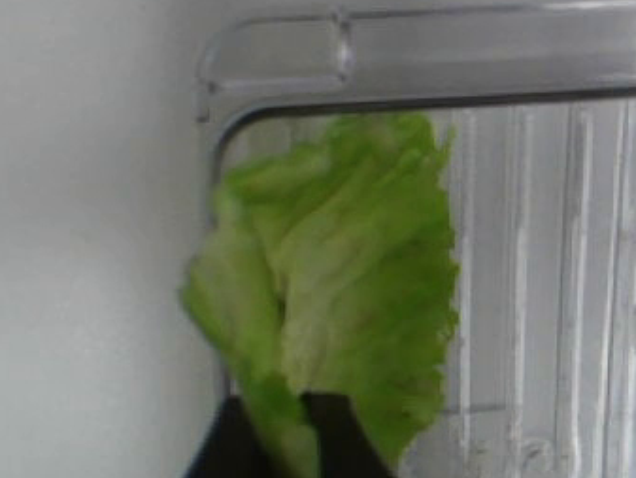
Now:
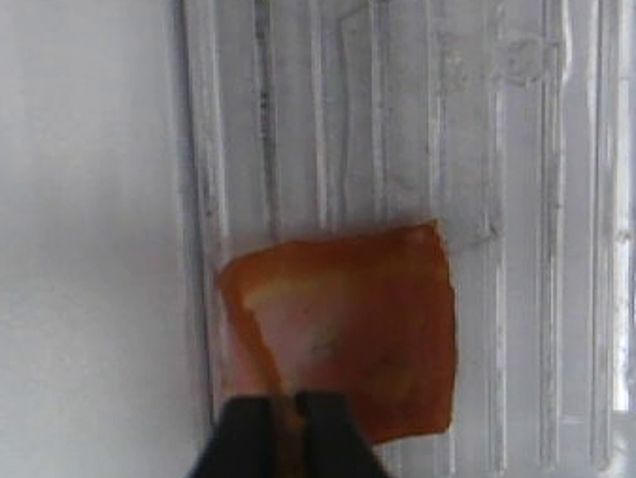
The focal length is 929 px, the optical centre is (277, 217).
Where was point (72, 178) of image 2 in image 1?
out of view
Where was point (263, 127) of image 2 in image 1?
out of view
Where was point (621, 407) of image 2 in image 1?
out of view
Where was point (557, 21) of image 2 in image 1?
[567, 433]
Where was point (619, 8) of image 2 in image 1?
[624, 421]
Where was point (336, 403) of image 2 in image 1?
on the gripper
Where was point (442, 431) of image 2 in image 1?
out of view
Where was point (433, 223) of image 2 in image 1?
out of view
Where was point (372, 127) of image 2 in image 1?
out of view
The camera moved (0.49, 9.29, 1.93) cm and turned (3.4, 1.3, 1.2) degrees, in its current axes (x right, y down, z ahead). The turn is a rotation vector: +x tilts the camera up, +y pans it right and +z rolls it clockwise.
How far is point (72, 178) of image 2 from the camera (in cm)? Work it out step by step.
Match in image 1: out of view, so can't triangulate
Depth by eye ≈ 17.1 cm
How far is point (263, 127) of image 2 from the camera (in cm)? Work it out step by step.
Match in image 1: out of view, so can't triangulate
Depth by eye ≈ 17.4 cm
